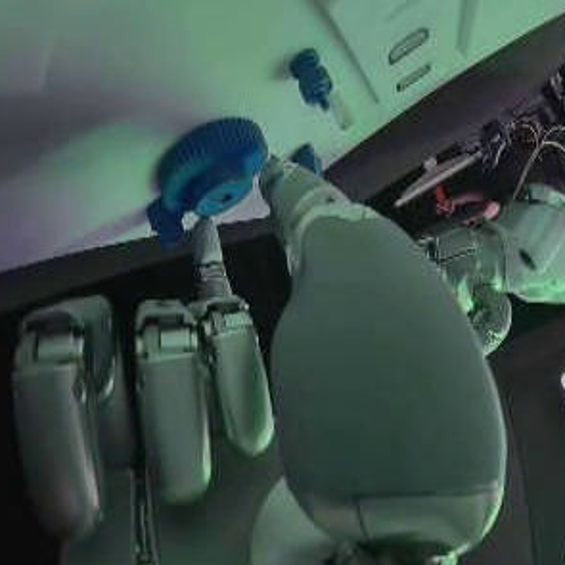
[request] Distance of the gear at <213, 167> from the lens in inches? A rough figure will do. Answer in a sentence.
[reply] From the lens, the gear at <213, 167> is about 5 inches away.
[request] From the camera, how far is the point at <87, 228> in inches? A rough figure will do. Answer in a sentence.
[reply] The point at <87, 228> appears at a camera distance of 5 inches.
[request] So how far away from us is the point at <148, 161> in this picture in inches? A rough figure will do. Answer in a sentence.
[reply] Along the camera's viewing axis, the point at <148, 161> is 4 inches out.
[request] Is it more than 10 inches from the camera to the point at <322, 129>?
[reply] Nope
